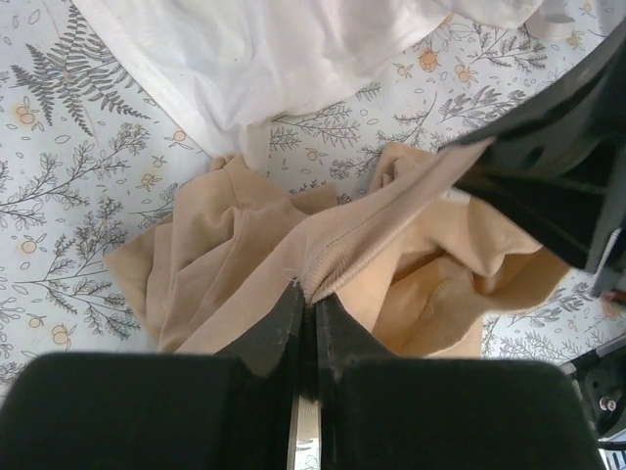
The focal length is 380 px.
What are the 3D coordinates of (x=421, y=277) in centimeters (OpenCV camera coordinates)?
(6.5, 2.3, 23.5)

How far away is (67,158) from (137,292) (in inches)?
4.45

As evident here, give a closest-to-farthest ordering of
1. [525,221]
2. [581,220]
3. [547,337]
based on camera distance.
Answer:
1. [581,220]
2. [525,221]
3. [547,337]

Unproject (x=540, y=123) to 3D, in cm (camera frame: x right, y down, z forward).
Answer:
(7.3, -3.8, 12.2)

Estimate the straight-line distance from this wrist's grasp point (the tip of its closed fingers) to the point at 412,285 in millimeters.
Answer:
108

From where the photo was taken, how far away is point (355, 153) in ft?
1.086

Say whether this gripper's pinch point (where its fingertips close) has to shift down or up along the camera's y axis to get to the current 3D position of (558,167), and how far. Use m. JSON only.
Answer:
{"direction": "up", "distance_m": 0.040}

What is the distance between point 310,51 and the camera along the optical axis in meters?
0.308

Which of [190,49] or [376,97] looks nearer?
[190,49]

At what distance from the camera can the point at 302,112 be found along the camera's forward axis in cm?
30.5

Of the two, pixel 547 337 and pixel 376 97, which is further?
pixel 547 337

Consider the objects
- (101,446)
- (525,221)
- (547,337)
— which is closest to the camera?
(101,446)

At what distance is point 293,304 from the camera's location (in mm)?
115

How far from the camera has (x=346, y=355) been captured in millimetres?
78

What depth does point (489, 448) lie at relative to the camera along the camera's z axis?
0.099ft

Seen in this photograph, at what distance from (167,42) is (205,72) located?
0.039m

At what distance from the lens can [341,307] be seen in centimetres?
11.3

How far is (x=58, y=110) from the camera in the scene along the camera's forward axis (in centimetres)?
28.0

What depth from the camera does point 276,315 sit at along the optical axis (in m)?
0.105

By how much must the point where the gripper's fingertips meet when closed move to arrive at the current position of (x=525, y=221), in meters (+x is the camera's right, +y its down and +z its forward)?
(0.092, -0.026, 0.010)

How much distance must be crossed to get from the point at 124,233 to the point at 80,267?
4.0 cm

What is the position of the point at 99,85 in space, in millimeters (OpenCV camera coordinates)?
(-165, -118, 287)

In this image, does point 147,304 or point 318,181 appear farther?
point 318,181

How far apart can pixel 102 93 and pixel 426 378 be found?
33.0cm

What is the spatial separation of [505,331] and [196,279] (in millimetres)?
289

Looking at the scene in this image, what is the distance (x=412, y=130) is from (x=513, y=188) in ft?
0.688

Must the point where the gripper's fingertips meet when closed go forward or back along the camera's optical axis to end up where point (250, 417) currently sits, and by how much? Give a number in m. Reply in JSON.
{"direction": "back", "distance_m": 0.103}
